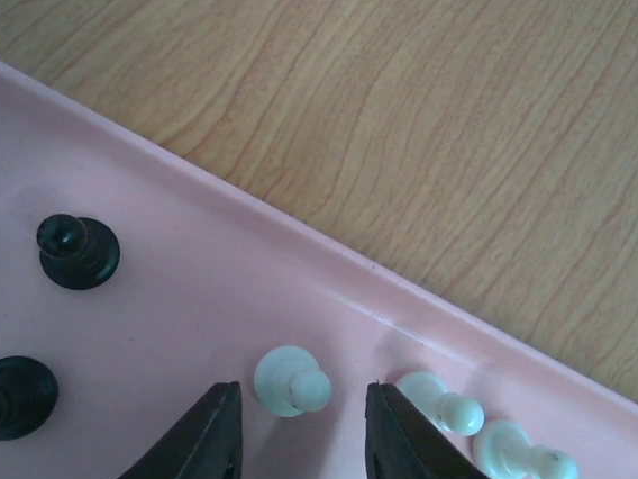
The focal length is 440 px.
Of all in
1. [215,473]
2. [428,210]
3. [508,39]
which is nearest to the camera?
[215,473]

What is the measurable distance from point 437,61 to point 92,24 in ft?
0.33

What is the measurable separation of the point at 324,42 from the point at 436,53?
0.04 m

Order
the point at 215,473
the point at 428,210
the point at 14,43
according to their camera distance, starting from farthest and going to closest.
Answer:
1. the point at 428,210
2. the point at 14,43
3. the point at 215,473

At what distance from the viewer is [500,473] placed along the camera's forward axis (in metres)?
0.11

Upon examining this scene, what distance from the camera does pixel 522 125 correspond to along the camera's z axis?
0.15m

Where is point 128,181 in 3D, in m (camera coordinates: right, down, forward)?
(-0.045, -0.014, 0.102)

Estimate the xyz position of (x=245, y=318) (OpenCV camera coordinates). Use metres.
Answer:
(-0.018, 0.019, 0.104)

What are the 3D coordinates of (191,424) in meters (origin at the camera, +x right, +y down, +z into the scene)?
(-0.021, 0.030, 0.070)

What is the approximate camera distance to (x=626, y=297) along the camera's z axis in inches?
5.87

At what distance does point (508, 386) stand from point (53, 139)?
0.13 m

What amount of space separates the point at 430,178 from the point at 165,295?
8.3 centimetres

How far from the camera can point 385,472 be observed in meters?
0.08

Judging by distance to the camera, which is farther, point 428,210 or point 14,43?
point 428,210

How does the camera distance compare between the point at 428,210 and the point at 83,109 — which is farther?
the point at 428,210

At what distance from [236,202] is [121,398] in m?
0.05

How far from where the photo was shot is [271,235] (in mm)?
106

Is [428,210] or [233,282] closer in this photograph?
[233,282]

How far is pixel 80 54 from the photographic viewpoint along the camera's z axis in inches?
4.24

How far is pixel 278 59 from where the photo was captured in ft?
0.41

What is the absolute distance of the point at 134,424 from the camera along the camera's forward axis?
3.60 inches

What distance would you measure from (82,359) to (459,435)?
0.10 meters

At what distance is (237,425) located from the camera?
9.5 cm
